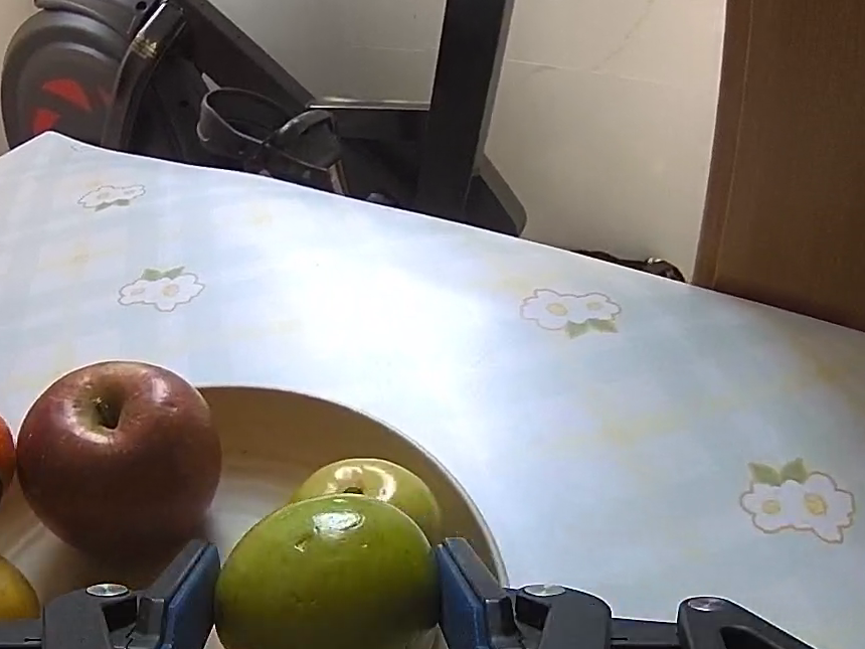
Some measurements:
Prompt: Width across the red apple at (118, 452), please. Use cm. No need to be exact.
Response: The red apple at (118, 452) has a width of 6 cm.

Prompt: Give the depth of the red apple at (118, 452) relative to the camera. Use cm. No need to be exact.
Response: The red apple at (118, 452) lies at roughly 21 cm from the camera.

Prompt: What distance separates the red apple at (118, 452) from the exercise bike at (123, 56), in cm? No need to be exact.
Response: In the real scene, the red apple at (118, 452) and the exercise bike at (123, 56) are separated by 85 cm, point to point.

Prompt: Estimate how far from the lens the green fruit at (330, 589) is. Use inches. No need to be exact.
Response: The green fruit at (330, 589) sits 5 in from the camera.

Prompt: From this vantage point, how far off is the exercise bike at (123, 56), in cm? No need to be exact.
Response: From the viewpoint of this photo, the exercise bike at (123, 56) is 90 cm away.

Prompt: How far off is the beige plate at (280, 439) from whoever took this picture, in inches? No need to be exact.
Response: The estimated depth of the beige plate at (280, 439) from the camera is 10 in.

